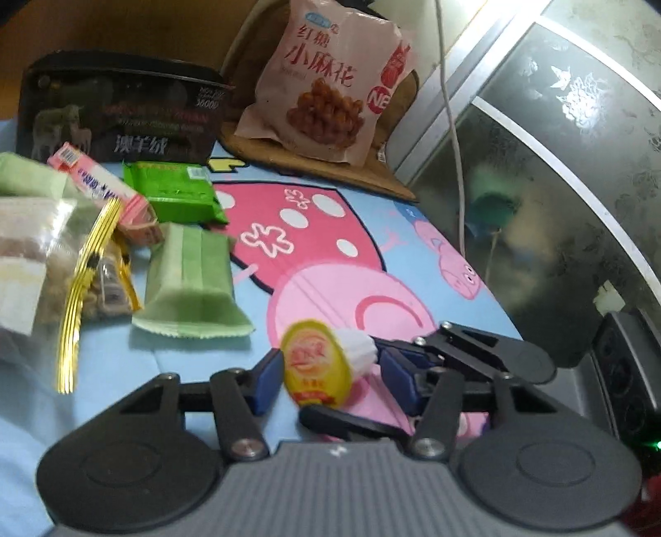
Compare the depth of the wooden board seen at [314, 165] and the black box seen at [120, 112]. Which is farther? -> That would be the wooden board.
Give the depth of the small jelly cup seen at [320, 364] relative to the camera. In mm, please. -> Roughly 154 mm from the viewpoint.
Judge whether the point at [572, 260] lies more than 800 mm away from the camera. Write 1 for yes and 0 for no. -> 0
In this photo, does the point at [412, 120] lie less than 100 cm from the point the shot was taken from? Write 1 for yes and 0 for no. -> 1
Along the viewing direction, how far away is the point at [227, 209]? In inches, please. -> Estimated at 9.6 in.
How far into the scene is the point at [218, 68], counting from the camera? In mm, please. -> Close to 336 mm.
